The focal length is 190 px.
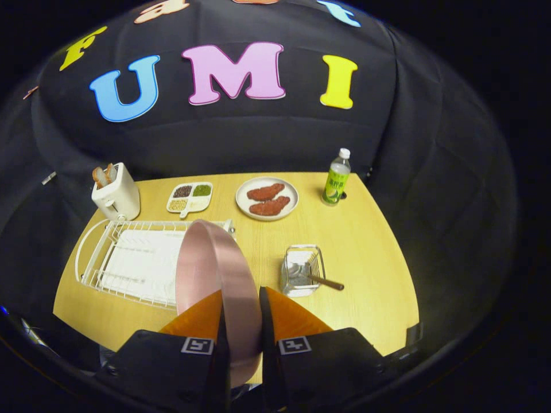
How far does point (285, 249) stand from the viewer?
48.5 cm

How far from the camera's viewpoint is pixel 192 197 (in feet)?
2.029

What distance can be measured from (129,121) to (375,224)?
3.368 ft

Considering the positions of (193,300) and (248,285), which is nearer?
(248,285)

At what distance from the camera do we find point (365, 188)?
720 millimetres

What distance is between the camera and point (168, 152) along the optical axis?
26.71 inches

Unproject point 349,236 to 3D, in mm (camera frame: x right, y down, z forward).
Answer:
(224, 100, 530)

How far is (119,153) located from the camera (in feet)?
1.964

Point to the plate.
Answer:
(220, 269)

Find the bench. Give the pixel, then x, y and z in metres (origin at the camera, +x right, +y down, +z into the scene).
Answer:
[370,258], at (0.277, 0.163, 0.472)

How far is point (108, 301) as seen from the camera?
288mm

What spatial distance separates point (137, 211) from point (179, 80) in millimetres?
582

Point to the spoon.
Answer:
(321,280)

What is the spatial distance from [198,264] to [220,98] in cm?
65.6

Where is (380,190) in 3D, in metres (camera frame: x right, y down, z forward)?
(0.630, -0.116, 0.999)

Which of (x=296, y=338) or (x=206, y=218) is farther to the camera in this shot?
(x=206, y=218)

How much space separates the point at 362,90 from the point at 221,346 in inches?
38.38

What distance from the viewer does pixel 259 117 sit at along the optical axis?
0.661m

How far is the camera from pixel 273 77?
1.762 ft

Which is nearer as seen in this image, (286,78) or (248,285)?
(248,285)

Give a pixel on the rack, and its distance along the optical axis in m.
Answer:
(128, 264), 0.388 m

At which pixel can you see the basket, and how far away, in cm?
(302, 269), 41.7 cm
